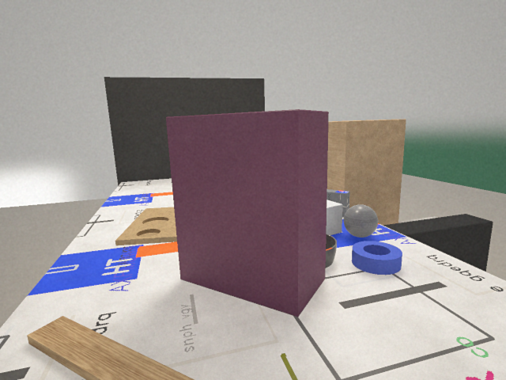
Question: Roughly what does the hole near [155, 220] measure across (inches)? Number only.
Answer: 2

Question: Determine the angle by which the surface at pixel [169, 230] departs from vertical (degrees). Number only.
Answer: 90

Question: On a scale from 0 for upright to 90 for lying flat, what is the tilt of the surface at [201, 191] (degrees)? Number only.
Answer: 0

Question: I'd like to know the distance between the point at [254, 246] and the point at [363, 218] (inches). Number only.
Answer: 9

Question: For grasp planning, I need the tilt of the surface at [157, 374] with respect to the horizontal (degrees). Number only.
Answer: 0

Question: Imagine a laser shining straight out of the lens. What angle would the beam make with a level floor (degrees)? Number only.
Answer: 12

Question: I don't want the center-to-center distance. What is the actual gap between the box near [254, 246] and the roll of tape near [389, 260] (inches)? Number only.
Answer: 2

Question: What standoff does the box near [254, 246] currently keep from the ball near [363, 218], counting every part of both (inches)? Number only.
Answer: 5

